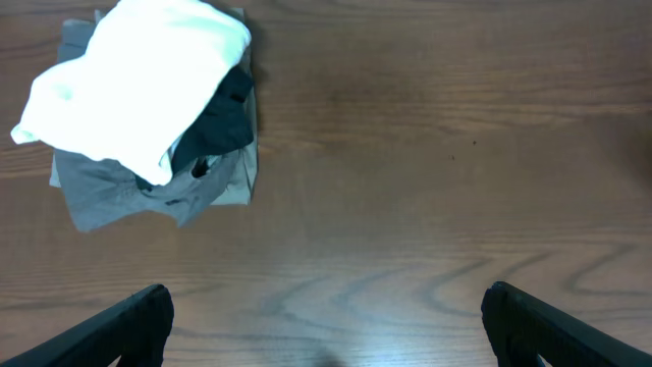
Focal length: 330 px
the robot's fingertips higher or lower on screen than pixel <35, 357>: higher
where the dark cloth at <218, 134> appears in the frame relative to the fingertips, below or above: above
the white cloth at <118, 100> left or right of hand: left
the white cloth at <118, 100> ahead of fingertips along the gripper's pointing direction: 0.29 metres
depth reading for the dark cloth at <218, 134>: 0.40 metres
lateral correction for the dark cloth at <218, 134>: left
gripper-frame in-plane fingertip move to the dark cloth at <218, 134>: left: 0.13 metres, down: 0.05 metres
